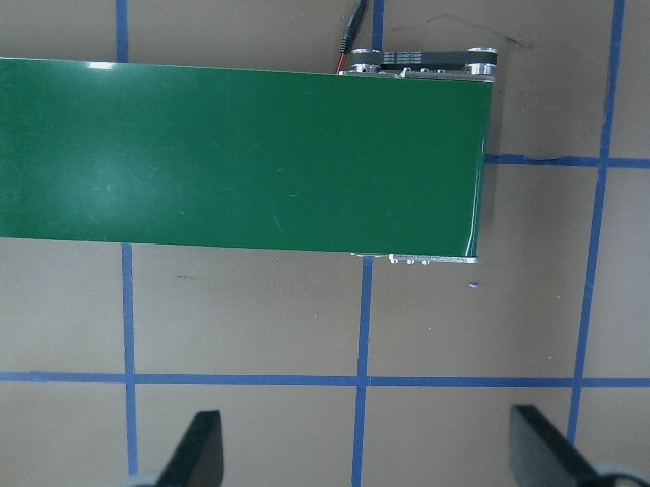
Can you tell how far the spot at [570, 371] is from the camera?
51.6cm
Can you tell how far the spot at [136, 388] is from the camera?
49.7cm
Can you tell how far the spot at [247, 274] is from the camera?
48.3cm
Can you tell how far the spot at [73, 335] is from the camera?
48.5cm
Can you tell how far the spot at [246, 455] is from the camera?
51.5cm
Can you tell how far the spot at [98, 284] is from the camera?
47.8cm
